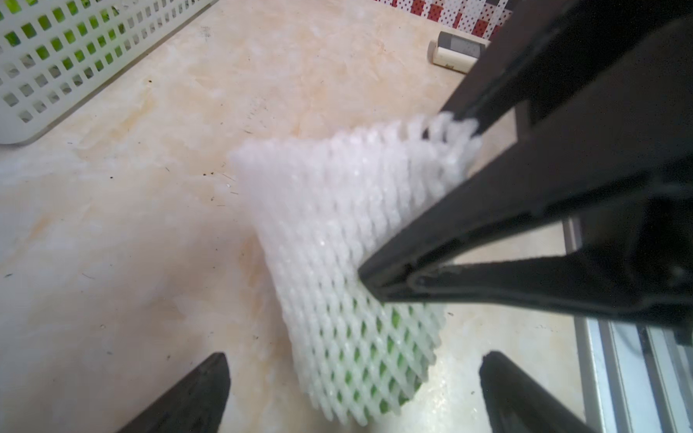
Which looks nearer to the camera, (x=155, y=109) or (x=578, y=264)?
(x=578, y=264)

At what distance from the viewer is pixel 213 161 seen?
210 millimetres

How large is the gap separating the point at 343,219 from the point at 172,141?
0.666 feet

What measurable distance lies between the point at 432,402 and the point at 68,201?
0.259 m

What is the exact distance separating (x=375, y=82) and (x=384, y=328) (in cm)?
26.5

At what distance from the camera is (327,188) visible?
0.075m

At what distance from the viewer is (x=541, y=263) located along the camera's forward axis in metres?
0.072

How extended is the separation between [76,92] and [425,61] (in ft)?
1.116

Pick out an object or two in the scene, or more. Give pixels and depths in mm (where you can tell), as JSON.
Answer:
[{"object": "green custard apple", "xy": [377, 352], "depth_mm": 94}, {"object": "white foam net", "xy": [331, 215]}]

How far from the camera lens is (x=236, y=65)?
27.3 cm

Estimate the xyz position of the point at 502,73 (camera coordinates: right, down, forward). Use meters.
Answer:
(0.040, -0.035, 0.067)

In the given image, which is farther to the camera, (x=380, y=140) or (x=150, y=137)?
(x=150, y=137)

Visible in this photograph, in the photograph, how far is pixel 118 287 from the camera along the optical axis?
0.157 metres

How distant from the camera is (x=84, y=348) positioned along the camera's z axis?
5.55 inches

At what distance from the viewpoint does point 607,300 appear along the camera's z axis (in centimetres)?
6.3

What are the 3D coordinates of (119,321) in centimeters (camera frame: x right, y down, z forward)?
(-12.6, 5.4, 14.9)

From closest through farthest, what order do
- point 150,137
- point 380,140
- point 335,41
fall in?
point 380,140, point 150,137, point 335,41

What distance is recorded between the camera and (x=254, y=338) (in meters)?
0.152
